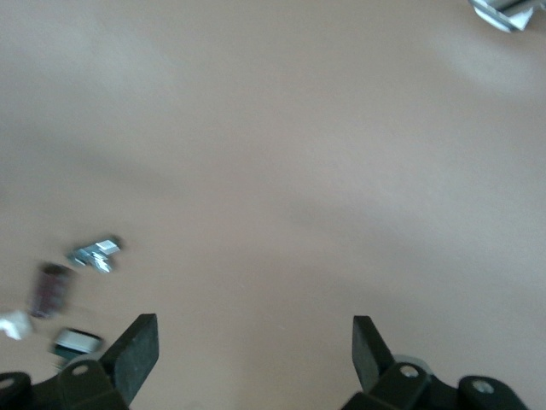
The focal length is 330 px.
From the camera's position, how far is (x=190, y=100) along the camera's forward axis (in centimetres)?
39.1

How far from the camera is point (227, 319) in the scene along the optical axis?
454mm

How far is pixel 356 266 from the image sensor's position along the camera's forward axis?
0.46 m

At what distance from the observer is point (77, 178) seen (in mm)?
395

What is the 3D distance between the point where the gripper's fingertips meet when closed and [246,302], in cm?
29.6

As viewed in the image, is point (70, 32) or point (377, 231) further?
point (377, 231)

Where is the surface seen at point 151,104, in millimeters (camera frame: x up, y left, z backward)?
(122, 146, -388)

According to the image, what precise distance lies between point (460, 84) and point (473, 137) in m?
0.07

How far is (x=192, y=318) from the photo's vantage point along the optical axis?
0.45 metres

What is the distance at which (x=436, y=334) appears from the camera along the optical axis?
0.49 m

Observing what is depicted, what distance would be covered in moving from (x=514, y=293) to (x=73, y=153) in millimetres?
640

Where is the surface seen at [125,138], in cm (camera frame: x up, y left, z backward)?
(8.3, 17.9, -39.2)

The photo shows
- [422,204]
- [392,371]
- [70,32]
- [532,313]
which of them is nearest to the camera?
[392,371]

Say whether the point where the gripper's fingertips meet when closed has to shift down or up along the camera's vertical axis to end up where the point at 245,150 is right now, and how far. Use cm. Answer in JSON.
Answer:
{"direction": "up", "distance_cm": 13.4}

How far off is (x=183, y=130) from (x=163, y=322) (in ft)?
0.84

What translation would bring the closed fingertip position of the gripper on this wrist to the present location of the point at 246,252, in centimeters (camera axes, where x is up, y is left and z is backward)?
(0.5, 2.8, -27.3)

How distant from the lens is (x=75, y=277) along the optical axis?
419 mm

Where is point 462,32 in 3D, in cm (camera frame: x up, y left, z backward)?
(21.9, -23.4, -40.9)

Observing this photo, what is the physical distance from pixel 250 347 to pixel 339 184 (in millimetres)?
258

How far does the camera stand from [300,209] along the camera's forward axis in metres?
0.43

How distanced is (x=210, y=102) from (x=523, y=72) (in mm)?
405

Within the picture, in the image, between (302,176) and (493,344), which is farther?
(493,344)

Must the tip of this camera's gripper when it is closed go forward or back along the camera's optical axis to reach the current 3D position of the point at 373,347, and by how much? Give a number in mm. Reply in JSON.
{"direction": "back", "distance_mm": 42}

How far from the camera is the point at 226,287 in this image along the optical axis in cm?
44.4

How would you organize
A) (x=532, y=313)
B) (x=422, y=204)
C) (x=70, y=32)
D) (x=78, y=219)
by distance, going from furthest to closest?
(x=532, y=313)
(x=422, y=204)
(x=78, y=219)
(x=70, y=32)

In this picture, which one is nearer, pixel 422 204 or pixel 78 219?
pixel 78 219

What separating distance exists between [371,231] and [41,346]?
18.33 inches
